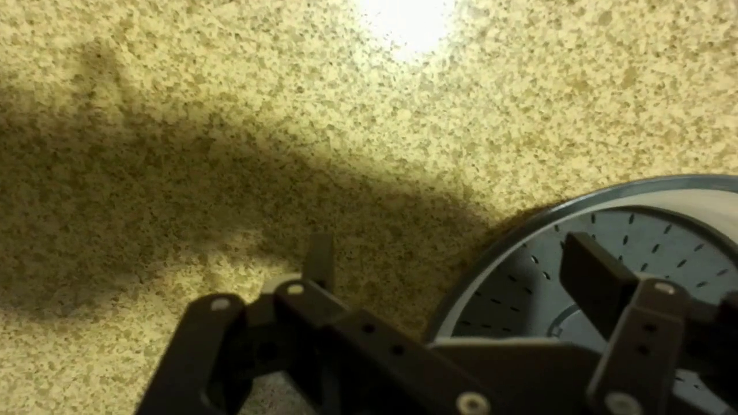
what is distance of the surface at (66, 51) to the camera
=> 28.7 cm
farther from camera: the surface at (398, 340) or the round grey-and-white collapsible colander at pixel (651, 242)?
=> the round grey-and-white collapsible colander at pixel (651, 242)
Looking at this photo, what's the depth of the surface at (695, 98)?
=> 27.7 cm
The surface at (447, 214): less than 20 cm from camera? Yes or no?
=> no
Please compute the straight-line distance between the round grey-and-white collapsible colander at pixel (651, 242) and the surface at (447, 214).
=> 13.6 cm
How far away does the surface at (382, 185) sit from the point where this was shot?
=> 29.8 cm
